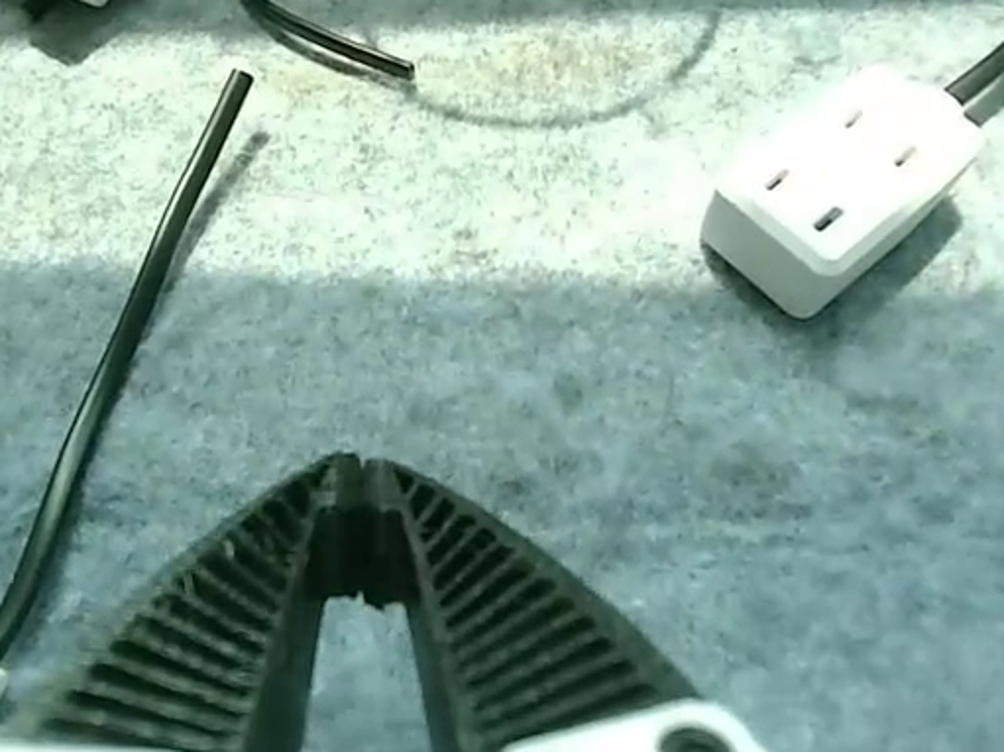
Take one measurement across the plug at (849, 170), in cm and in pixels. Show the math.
True size: about 5.4 cm
Endpoints: (740, 270), (939, 89)
Size in the image = sqrt((939 - 740)^2 + (270 - 89)^2) = 269 px
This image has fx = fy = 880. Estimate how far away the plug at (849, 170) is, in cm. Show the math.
Distance from the camera = focal length * true size / size in the image = 880 * 5.4 / 269 = 17.7 cm
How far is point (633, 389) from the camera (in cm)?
17.2
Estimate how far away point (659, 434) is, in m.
0.167
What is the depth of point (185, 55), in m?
0.233
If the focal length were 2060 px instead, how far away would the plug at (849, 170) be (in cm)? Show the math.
Distance from the camera = focal length * true size / size in the image = 2060 * 5.4 / 269 = 41.4 cm
